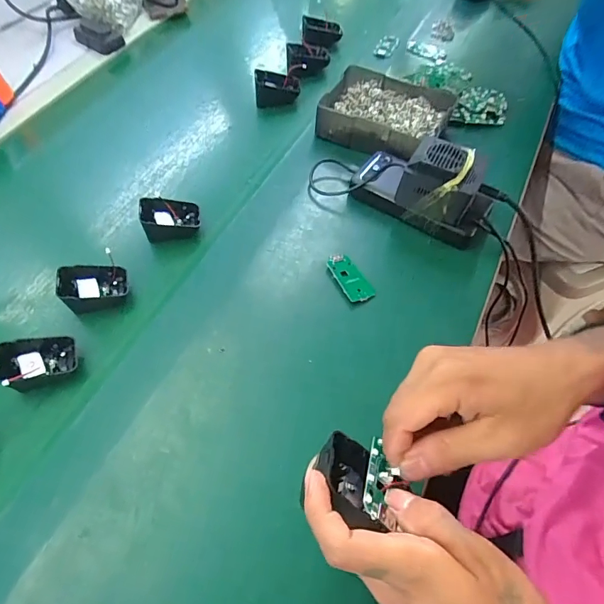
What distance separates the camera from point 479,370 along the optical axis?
0.24m

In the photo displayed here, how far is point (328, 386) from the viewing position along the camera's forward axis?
38.9 cm

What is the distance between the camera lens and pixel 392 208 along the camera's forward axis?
512 millimetres

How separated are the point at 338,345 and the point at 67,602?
0.31m

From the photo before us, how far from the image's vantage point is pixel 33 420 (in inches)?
14.22

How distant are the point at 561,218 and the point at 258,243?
1.713 feet

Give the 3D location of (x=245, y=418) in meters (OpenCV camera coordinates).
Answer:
(-0.053, 0.107, 0.367)

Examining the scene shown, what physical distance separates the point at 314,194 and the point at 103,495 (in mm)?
399

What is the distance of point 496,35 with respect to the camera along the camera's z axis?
76.4 centimetres

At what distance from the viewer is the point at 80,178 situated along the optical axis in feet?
2.46

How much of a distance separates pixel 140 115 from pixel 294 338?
64.5 cm

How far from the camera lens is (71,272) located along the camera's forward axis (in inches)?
16.48

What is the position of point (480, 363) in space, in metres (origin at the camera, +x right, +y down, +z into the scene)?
(0.098, 0.036, 0.241)

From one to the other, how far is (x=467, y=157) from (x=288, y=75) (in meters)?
0.35

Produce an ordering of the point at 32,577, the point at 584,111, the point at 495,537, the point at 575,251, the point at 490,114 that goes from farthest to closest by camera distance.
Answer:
the point at 575,251 → the point at 584,111 → the point at 490,114 → the point at 495,537 → the point at 32,577

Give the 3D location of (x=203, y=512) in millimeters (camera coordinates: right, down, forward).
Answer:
(-82, 173, 324)

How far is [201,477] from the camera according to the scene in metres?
0.34

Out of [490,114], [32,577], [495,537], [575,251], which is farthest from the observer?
[575,251]

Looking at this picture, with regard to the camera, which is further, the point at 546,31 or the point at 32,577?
the point at 546,31

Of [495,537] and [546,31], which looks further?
[546,31]

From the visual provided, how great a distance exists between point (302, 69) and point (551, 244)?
1.646ft

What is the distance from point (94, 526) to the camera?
30.6 cm

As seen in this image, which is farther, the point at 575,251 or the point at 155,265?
the point at 575,251
